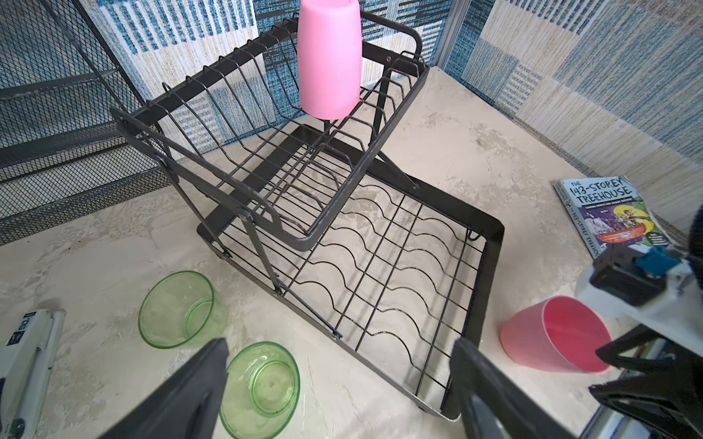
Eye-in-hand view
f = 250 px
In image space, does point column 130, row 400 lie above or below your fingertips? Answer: below
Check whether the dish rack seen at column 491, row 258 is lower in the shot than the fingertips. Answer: no
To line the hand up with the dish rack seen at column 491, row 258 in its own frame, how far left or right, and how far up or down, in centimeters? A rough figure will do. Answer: right 25, down 16
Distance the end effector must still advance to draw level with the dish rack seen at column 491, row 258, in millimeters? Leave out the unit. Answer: 265
